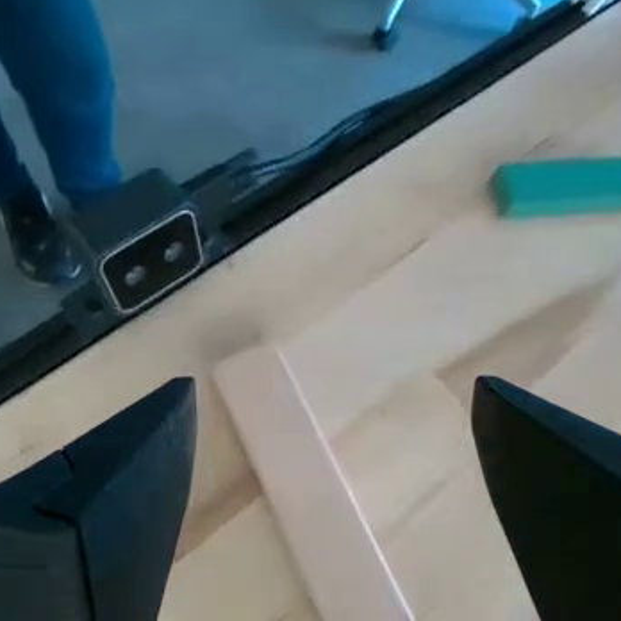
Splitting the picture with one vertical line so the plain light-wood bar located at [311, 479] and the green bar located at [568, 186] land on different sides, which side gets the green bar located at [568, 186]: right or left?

right

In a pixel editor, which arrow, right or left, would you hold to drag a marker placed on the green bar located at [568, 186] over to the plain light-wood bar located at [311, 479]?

left

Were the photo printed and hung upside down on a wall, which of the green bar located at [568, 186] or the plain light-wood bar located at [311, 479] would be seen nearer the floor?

the green bar

